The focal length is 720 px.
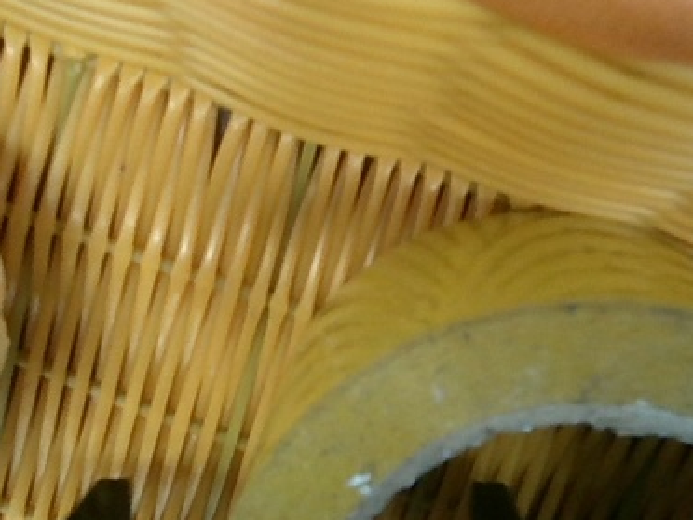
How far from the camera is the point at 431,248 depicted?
0.129 m

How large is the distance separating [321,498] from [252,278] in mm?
55

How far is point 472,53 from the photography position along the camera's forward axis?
3.51 inches

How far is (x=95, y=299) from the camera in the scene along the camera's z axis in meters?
0.146

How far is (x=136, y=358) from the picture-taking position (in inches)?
5.88

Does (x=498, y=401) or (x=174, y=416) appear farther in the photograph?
(x=174, y=416)

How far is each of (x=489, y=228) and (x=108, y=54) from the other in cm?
7.5

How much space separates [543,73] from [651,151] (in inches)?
0.89

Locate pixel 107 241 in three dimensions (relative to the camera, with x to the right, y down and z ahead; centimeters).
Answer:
(-4.7, -0.4, 14.2)

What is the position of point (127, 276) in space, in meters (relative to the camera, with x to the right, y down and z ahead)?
(-0.044, 0.003, 0.145)

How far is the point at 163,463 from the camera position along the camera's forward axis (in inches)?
6.19

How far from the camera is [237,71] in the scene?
0.118 m

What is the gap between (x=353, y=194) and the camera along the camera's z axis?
0.139m

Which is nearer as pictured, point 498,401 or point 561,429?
point 498,401

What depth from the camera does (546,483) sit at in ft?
0.507

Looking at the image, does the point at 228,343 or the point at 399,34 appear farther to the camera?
the point at 228,343

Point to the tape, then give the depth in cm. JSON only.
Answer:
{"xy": [561, 349], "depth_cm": 9.2}

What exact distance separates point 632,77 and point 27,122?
0.108 m
